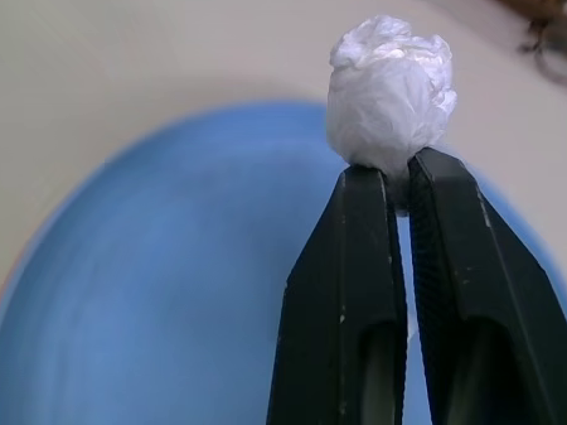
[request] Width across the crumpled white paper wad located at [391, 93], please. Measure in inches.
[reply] 1.0 inches.
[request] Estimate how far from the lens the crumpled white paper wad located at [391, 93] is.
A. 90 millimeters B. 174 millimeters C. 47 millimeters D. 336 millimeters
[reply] A. 90 millimeters
